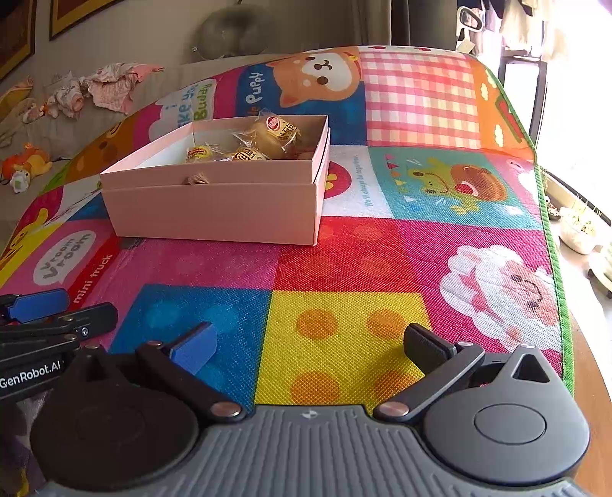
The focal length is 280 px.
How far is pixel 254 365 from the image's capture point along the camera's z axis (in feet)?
0.47

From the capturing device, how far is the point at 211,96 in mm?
392

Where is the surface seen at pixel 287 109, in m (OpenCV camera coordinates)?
(-0.035, -0.225, 0.389)

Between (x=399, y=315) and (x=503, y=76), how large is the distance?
3.33 meters

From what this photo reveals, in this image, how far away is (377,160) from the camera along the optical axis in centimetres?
37.1

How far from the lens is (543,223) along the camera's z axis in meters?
0.26

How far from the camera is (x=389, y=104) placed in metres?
0.38

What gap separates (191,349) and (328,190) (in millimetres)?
241

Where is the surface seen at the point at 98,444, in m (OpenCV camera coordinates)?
(-0.042, 0.037, 0.035)

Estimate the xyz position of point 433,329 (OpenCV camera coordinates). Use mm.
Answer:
(74, 42, 158)

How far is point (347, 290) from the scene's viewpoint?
0.19 meters

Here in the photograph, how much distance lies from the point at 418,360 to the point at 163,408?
10.5 centimetres

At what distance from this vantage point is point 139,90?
0.86 m

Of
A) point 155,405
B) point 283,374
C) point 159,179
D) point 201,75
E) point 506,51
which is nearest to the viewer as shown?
point 155,405

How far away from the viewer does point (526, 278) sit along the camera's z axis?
0.19 metres

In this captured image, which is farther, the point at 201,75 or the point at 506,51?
the point at 506,51

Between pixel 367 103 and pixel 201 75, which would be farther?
pixel 201 75

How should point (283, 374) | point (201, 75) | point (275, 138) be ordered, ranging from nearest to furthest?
point (283, 374), point (275, 138), point (201, 75)

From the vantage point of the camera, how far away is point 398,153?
1.251 feet

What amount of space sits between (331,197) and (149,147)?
0.21 metres

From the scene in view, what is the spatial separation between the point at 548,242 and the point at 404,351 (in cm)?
23.8

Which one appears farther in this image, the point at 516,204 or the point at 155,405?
the point at 516,204

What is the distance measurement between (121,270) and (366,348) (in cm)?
19.9
